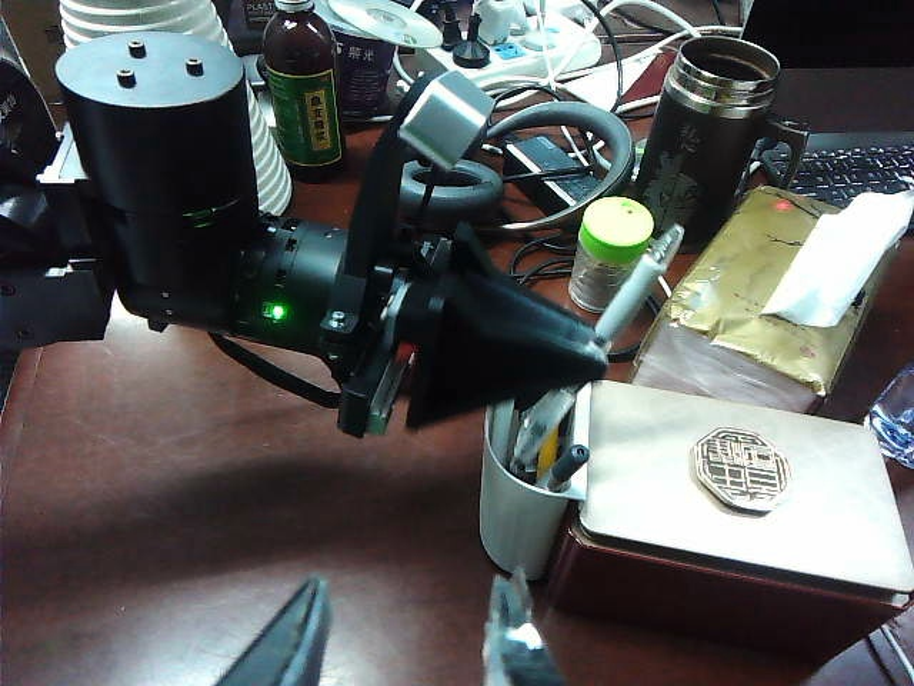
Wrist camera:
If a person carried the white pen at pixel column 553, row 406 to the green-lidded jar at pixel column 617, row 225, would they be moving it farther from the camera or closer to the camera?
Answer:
farther
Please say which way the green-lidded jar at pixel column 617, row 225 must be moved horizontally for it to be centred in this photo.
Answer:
left
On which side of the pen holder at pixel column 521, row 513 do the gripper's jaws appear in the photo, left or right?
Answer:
left
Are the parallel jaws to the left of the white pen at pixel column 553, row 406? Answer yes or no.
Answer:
yes
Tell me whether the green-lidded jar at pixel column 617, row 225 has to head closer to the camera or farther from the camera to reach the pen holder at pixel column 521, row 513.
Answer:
closer
